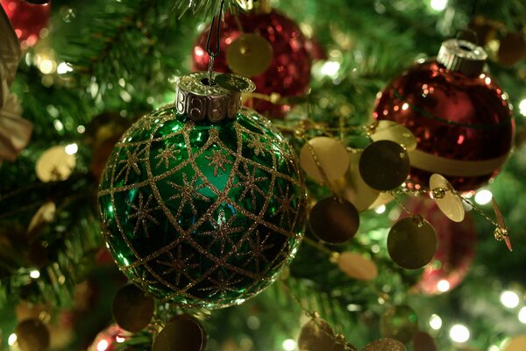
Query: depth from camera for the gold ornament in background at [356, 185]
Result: 39 centimeters.
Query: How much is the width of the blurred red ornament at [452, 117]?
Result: Maybe 6 centimeters.
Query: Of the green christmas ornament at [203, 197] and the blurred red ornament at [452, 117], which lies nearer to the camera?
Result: The green christmas ornament sits closer.
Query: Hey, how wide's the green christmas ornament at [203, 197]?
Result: Around 7 centimeters, I'd say.
